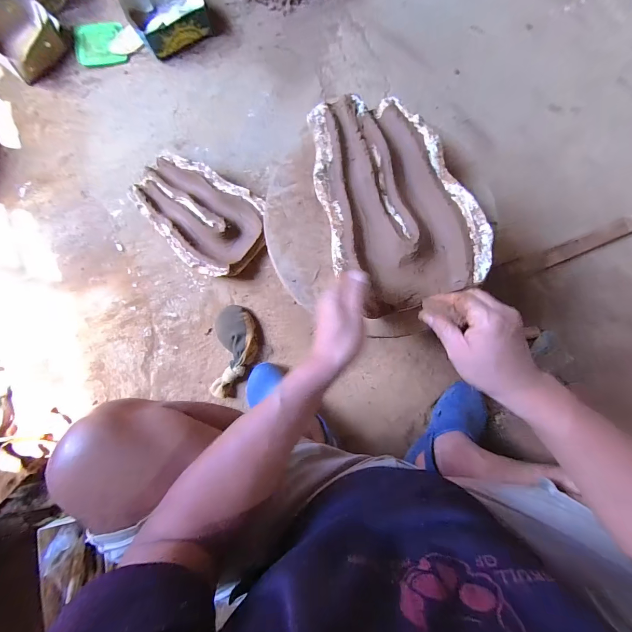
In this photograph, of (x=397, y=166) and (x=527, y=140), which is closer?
(x=397, y=166)

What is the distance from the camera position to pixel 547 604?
21.1 centimetres

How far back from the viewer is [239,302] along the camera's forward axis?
78.8cm

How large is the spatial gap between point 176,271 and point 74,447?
551 millimetres

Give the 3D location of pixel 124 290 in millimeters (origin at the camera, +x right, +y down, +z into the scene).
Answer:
(-483, -63, 778)

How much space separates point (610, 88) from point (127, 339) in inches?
57.95

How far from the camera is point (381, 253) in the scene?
48.5cm

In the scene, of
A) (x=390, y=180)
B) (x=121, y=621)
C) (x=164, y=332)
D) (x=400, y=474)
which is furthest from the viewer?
(x=164, y=332)

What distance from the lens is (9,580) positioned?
62.9 cm

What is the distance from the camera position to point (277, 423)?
32.7 centimetres

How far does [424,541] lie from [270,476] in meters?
0.15

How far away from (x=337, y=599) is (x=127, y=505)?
0.818 feet

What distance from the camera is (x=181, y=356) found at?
2.542 feet

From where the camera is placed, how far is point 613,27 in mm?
877

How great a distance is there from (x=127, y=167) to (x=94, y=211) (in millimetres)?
145

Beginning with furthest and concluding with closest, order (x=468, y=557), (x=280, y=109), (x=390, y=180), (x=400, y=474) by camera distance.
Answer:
(x=280, y=109), (x=390, y=180), (x=400, y=474), (x=468, y=557)

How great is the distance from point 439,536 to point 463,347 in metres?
0.18

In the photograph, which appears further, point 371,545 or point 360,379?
point 360,379

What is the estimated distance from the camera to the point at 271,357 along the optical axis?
2.560ft

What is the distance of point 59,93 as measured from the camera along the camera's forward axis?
33.14 inches

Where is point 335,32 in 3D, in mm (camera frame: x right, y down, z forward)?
(55, -806, 880)

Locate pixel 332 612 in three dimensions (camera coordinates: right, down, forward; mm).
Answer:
(10, 184, 192)
